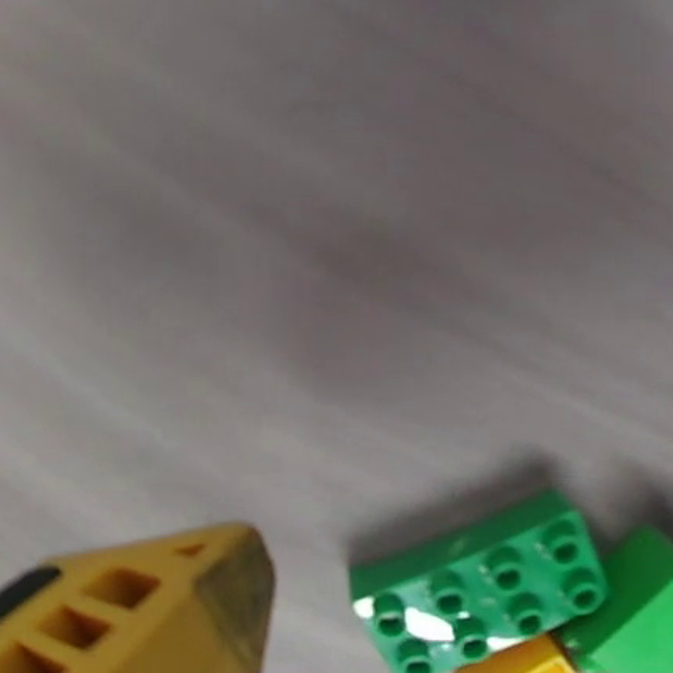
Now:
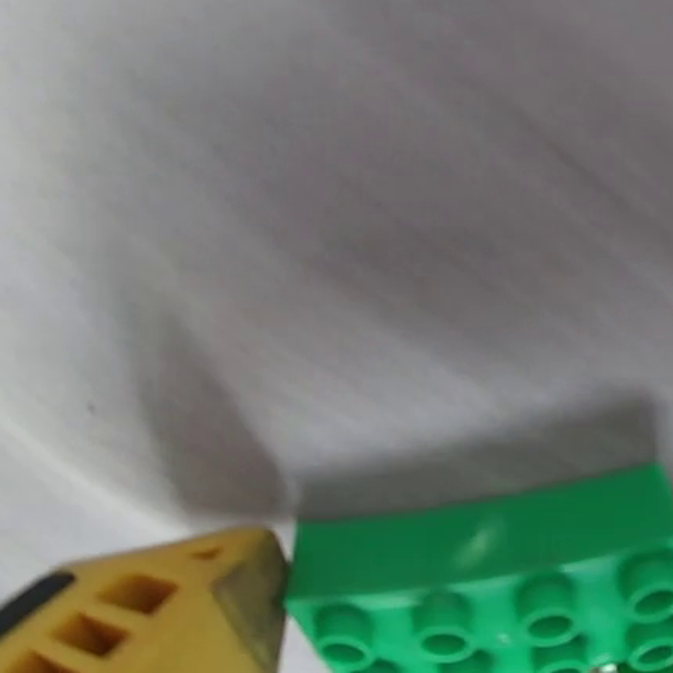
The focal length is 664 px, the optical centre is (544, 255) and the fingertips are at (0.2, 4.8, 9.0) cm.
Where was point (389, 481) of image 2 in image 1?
[401, 529]
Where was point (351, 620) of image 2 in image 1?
[392, 602]
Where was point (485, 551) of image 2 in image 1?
[463, 546]
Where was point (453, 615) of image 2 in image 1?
[451, 582]
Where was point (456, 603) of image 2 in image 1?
[451, 576]
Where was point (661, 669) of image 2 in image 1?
[593, 611]
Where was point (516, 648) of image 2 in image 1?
[496, 605]
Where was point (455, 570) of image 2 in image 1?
[447, 559]
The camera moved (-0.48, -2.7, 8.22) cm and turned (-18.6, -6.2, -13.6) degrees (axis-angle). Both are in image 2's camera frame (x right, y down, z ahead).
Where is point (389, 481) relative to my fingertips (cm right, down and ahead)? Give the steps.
Match in image 1: (401, 529)
Lens distortion: too large to triangulate
Estimated depth ≈ 9.8 cm
Right of the camera ≈ -2.5 cm
Down from the camera ≈ 3.6 cm
Offset = (right, down, depth) - fingertips = (-2.5, 3.6, 9.8) - (0.2, 4.8, 9.0) = (-2.7, -1.2, 0.8) cm
If I closed now, would that point be between the fingertips? maybe
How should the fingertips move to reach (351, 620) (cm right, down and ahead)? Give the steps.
Match in image 1: (392, 602)
Lens distortion: small
Corrected for the turn = (392, 602) rotated by (18.6, 6.2, 13.6) degrees = (432, 326)
Shift in y = 326 - 620 = -294 px
Pixels from centre = 326 - 255 = 71 px
Depth = (focal length · move down - pixels from centre · move ahead) / shift = (664 · (-2.7) - 71 · 8.22) / (-294) = (-1792.8 - 583.62) / (-294) = -2376.42 / (-294) = 8.1 cm
Right of the camera ≈ -2.8 cm
Down from the camera ≈ 5.3 cm
Offset = (right, down, depth) - fingertips = (-2.8, 5.3, 8.1) - (0.2, 4.8, 9.0) = (-3.0, 0.5, -0.9) cm
If I closed now, would that point be between the fingertips? maybe
